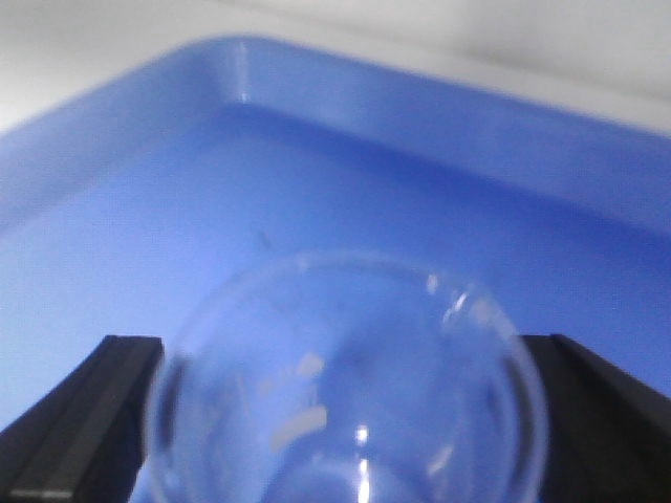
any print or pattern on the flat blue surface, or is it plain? It's basically plain blue, apart from a small dark mark near the middle.
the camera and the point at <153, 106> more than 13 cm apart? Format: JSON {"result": true}
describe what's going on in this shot A clear, round-rimmed object sits at the bottom of the frame with a dark gripper finger on either side of it. Behind it is a blue tray or bin with a raised rim, and a pale grey surface shows beyond that. The whole image is fairly soft and out of focus.
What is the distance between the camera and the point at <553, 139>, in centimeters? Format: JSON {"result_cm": 22.9}
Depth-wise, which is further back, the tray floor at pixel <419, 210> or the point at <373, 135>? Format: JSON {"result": "point at <373, 135>"}
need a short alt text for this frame Blurry close-up of a clear round object between two dark gripper fingers, over a blue tray with raised edges.
